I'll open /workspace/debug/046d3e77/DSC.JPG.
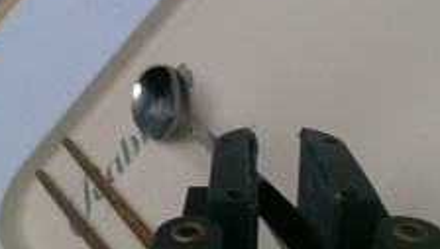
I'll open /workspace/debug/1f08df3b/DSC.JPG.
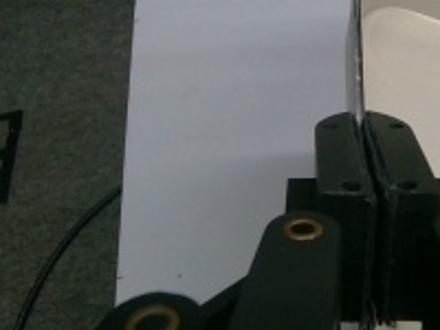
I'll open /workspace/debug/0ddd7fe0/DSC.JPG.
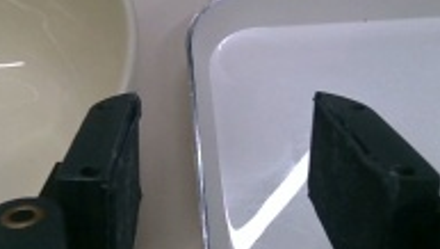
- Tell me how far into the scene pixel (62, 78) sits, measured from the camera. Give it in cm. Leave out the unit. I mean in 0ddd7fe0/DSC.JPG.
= 19.0
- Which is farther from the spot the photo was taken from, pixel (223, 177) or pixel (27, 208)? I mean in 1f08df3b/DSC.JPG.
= pixel (27, 208)
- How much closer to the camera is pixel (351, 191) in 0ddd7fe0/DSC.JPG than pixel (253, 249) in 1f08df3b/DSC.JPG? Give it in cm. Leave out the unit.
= 9.2
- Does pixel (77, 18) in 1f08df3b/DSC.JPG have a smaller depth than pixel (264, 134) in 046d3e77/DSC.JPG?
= no
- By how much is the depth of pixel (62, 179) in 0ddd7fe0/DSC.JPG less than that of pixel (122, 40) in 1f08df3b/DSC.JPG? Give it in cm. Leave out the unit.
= 101.3
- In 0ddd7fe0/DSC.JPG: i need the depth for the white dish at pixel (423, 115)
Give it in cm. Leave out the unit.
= 19.7
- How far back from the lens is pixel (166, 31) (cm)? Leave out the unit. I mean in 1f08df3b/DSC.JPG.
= 23.5
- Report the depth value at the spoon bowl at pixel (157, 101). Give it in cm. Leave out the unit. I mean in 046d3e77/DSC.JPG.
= 20.7
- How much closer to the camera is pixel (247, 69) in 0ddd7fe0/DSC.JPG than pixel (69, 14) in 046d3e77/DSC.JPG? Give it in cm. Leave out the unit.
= 12.1
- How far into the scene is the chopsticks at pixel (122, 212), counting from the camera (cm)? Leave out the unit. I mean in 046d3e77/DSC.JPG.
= 19.2
